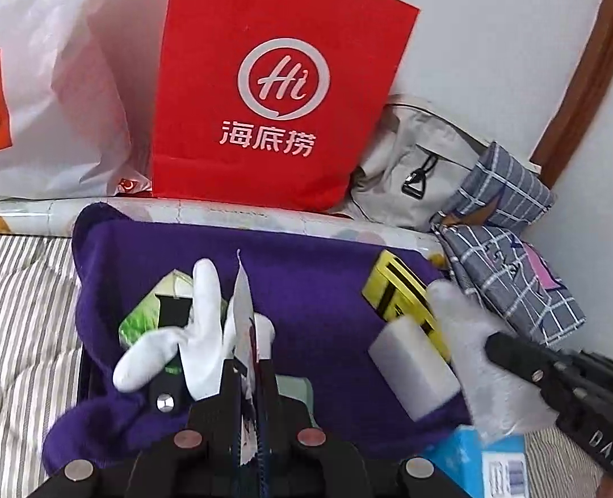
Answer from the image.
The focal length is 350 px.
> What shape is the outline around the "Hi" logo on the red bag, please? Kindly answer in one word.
Circle
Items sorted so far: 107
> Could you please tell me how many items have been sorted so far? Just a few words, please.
107 items
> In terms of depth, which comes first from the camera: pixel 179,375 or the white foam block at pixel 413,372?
pixel 179,375
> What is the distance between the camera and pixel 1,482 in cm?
12.1
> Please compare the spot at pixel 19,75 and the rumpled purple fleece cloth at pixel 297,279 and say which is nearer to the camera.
spot at pixel 19,75
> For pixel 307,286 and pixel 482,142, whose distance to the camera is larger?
pixel 482,142
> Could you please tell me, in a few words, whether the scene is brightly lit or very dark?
Brightly lit
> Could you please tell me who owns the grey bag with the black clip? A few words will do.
Can't tell from the photo
